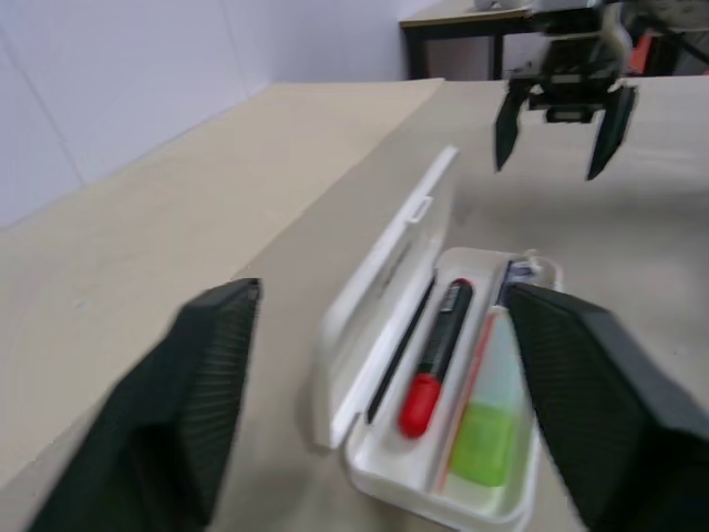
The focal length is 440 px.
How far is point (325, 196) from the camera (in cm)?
48.8
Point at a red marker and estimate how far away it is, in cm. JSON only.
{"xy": [419, 405], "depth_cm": 22.7}
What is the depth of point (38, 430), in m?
0.27
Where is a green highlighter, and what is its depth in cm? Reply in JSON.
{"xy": [481, 453], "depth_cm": 20.5}
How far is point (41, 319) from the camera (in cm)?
38.0
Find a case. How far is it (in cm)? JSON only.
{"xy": [360, 387], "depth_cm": 23.1}
